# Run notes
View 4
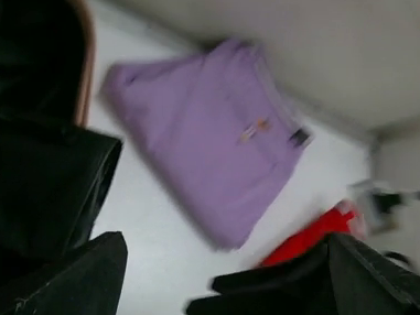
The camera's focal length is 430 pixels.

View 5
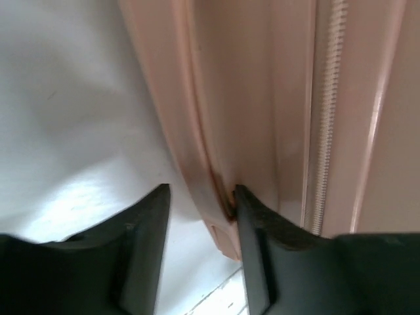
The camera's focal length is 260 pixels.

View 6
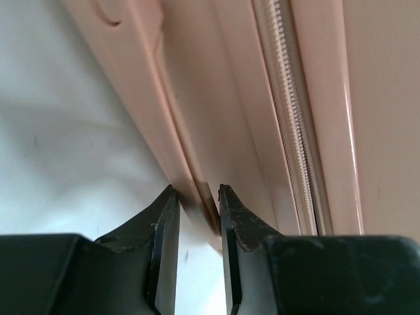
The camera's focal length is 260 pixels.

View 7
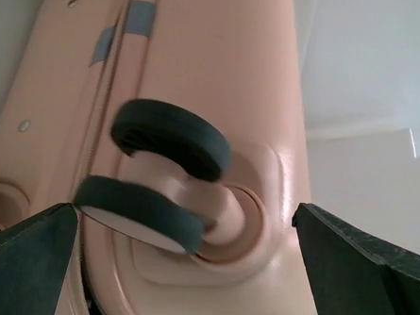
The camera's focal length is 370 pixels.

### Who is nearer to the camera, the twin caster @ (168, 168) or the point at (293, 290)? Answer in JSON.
{"answer": "twin caster @ (168, 168)"}

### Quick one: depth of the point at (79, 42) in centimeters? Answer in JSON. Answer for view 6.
{"answer_cm": 14.7}

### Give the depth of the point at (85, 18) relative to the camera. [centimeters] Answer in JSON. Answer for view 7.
{"answer_cm": 28.2}

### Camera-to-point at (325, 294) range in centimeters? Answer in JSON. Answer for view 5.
{"answer_cm": 4.1}

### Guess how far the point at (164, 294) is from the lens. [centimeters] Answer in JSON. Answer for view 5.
{"answer_cm": 23.7}

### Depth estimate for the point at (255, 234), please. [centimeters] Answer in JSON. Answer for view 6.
{"answer_cm": 7.7}

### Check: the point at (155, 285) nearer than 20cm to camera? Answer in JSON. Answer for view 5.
{"answer": true}

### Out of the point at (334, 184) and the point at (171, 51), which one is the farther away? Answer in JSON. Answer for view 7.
{"answer": "point at (334, 184)"}

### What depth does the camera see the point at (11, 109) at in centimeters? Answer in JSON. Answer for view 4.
{"answer_cm": 40.5}

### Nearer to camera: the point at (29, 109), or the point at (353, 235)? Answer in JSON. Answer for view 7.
{"answer": "point at (353, 235)"}

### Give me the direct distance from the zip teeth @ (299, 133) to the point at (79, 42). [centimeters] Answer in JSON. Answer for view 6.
{"answer_cm": 13.6}

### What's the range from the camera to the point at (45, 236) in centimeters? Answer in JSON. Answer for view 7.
{"answer_cm": 11.8}

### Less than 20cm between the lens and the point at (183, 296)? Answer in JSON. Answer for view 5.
{"answer": false}

